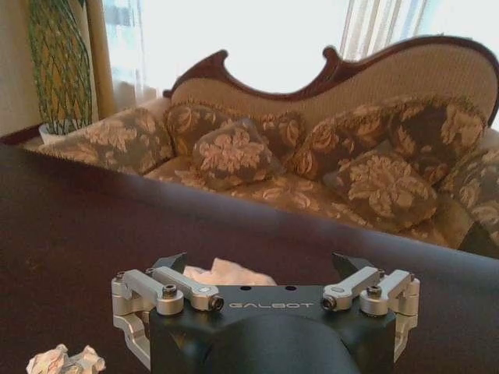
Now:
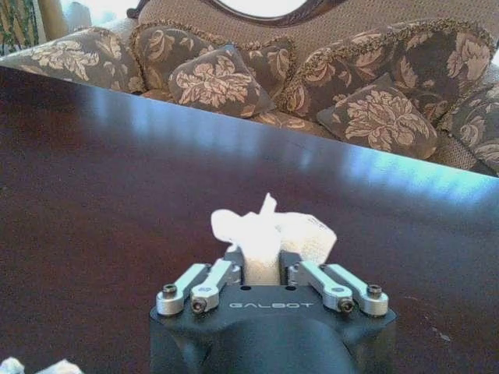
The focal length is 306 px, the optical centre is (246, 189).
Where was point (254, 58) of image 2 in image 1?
[267, 128]
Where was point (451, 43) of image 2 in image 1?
[442, 114]
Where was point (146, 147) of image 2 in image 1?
[153, 222]
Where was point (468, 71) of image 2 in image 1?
[462, 138]
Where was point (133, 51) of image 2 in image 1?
[165, 124]
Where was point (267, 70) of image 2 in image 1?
[278, 139]
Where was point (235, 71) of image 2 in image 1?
[249, 141]
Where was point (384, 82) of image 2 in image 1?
[385, 148]
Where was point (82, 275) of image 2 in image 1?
[102, 306]
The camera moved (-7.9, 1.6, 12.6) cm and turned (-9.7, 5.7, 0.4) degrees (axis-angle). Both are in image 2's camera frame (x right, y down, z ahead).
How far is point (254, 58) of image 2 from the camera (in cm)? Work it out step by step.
Match in image 1: (267, 128)
Lens distortion: small
Without the rotation = (267, 128) rotated by (9.7, -5.7, -0.4) degrees = (236, 72)
Shift in x = 236 - 254 = -18 px
Pixels from centre = 236 - 246 = -10 px
Depth = (focal length * move right - pixels from centre * move ahead) / shift = (306 * (-7.9) - (-10) * 12.6) / (-18) = (-2417.4 - (-126)) / (-18) = -2291.4 / (-18) = 127.3 cm
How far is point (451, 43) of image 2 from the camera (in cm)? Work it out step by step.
Match in image 1: (442, 114)
Lens distortion: small
Without the rotation = (442, 114) rotated by (9.7, -5.7, -0.4) degrees = (410, 61)
Shift in x = 410 - 451 = -41 px
Pixels from centre = 410 - 246 = 164 px
Depth = (focal length * move right - pixels from centre * move ahead) / shift = (306 * (-7.9) - 164 * 12.6) / (-41) = (-2417.4 - 2066.4) / (-41) = -4483.8 / (-41) = 109.4 cm
